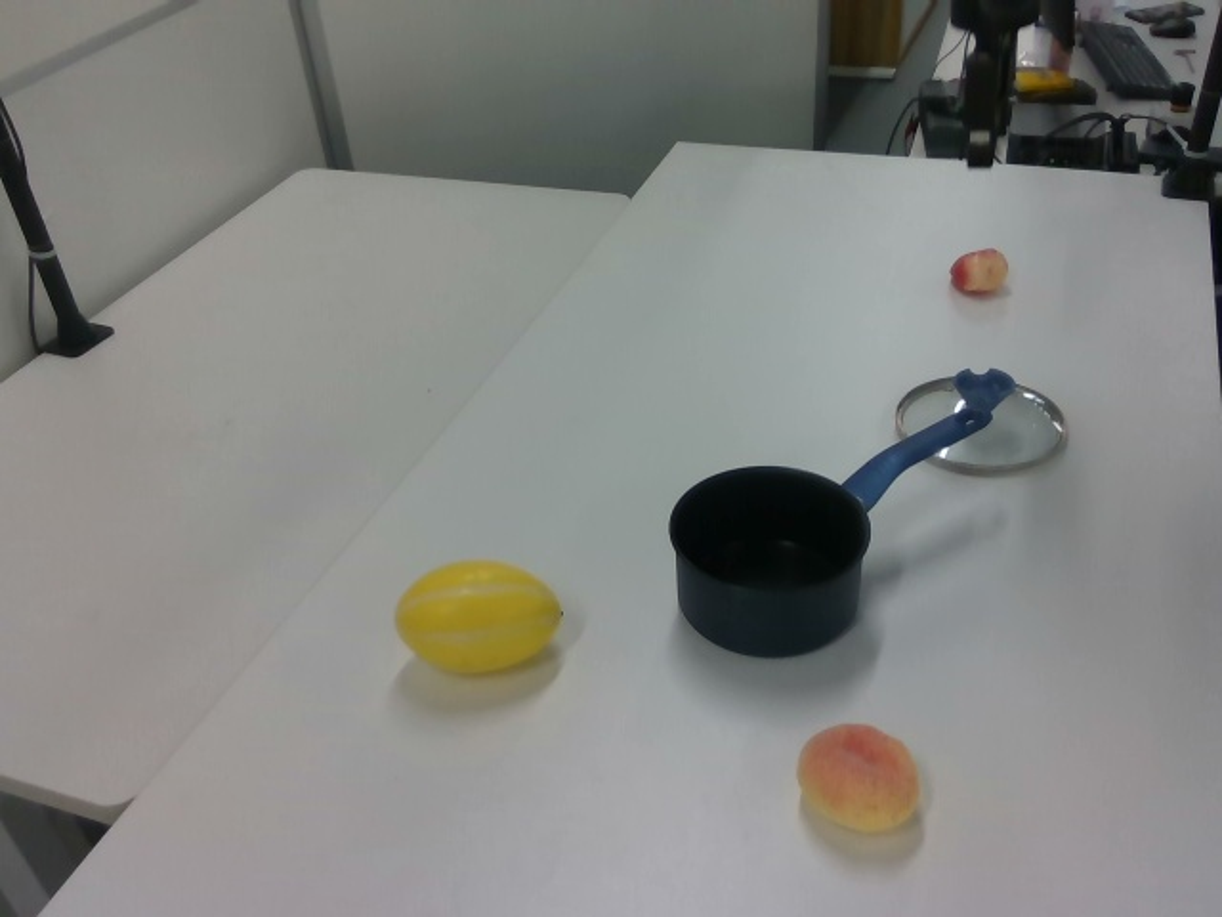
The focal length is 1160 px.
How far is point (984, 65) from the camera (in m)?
0.974
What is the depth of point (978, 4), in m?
0.980
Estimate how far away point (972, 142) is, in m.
1.023
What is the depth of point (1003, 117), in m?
1.097
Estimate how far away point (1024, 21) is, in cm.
98.3
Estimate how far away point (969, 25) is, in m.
0.994
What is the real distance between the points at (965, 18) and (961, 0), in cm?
1.4
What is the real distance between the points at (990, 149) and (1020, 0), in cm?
12.3
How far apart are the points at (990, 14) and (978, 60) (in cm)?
4.2
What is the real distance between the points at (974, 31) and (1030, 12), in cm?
4.6
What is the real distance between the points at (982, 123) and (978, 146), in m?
0.031
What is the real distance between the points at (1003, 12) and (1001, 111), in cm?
13.4
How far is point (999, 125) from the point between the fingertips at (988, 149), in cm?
4.5
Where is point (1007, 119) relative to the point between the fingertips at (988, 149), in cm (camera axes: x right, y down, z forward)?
2.5, -3.4, 2.1
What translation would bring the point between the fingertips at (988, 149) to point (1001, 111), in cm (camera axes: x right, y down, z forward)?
1.9, -4.1, 1.9
